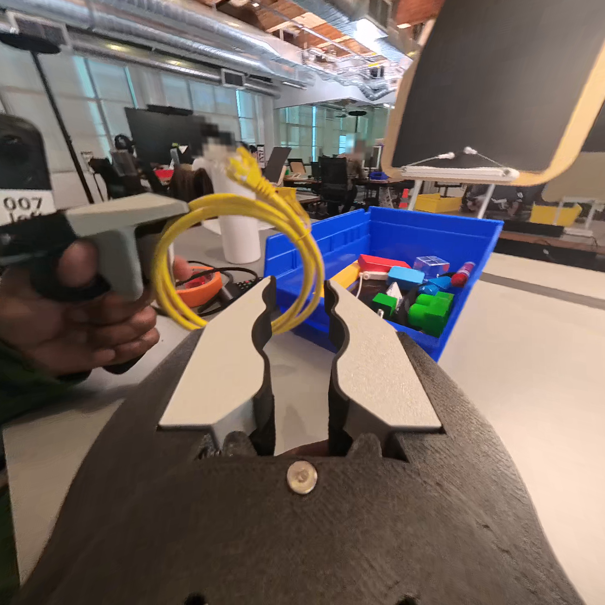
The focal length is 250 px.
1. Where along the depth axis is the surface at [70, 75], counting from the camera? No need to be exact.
~4.58 m
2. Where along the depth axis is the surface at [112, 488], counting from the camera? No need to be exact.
~0.05 m
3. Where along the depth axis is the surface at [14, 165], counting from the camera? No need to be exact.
~0.18 m
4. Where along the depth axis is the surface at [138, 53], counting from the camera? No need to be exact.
~4.67 m
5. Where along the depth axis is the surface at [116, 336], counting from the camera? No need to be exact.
~0.19 m
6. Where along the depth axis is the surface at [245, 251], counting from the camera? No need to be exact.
~0.49 m
